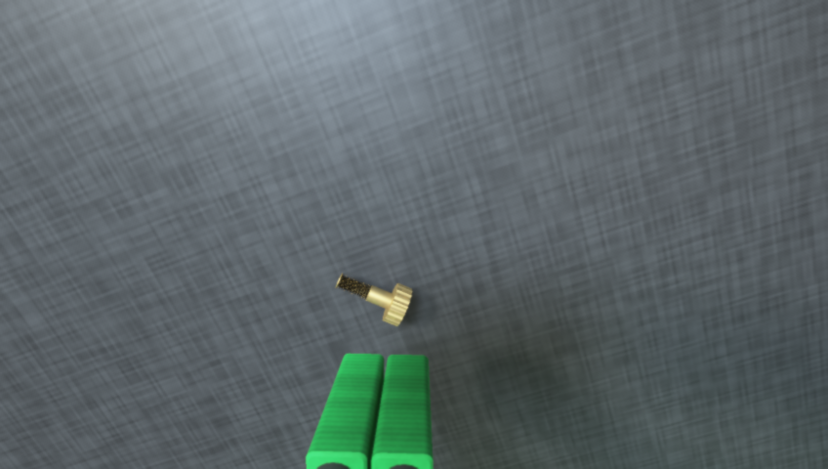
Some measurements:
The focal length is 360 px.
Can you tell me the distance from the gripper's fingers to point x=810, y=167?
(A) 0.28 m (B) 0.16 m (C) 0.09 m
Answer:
(B)
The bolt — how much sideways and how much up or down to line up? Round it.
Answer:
0.01 m to the left; 0.01 m up
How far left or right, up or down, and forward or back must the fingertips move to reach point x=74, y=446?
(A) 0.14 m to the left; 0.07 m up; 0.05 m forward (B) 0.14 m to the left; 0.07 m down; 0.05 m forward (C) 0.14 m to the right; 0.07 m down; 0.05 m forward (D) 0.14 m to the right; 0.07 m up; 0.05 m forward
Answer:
(B)
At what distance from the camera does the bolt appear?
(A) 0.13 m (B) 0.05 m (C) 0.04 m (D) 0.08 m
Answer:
(A)
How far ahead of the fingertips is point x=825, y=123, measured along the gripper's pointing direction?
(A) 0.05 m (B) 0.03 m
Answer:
(A)
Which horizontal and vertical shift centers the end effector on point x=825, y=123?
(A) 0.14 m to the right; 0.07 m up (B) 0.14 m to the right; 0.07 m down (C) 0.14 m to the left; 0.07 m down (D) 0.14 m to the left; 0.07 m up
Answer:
(A)
